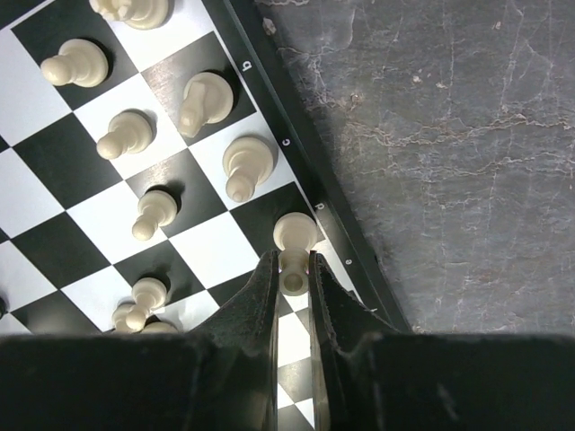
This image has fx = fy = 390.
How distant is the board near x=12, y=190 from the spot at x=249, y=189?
That's roughly 110 mm.
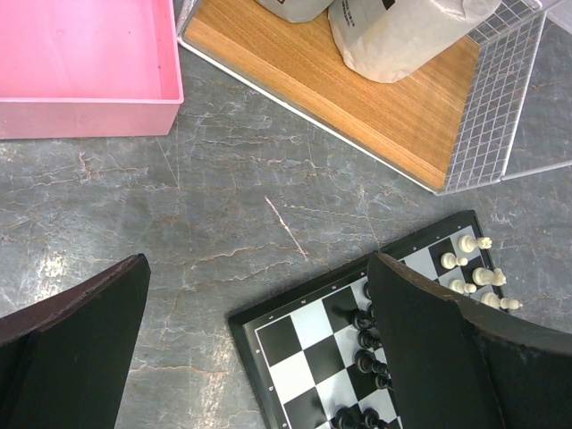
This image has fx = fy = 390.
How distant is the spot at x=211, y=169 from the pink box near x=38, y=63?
That's roughly 150 mm.
